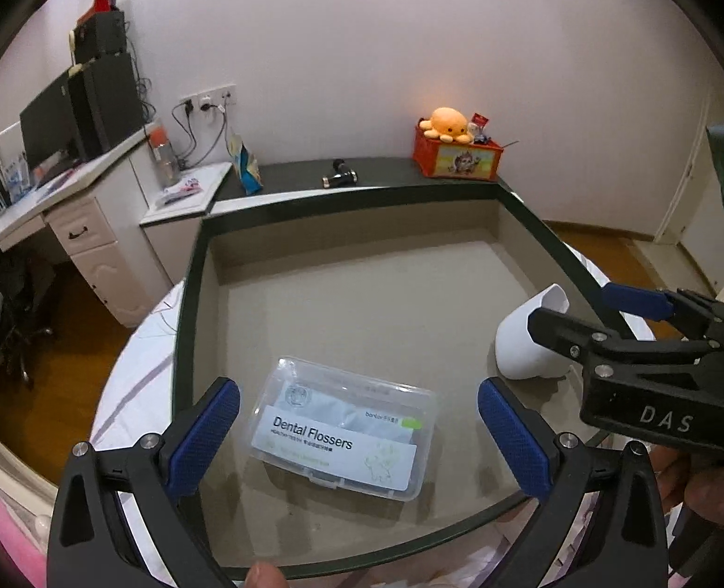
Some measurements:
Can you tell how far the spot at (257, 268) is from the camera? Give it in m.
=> 0.233 m.
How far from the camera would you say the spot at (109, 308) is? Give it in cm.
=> 87.3 cm.
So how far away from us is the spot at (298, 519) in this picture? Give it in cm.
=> 11.6 cm.
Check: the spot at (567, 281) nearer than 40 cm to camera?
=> Yes.
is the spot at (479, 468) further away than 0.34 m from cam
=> No.
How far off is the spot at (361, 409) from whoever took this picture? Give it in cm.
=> 13.3 cm.
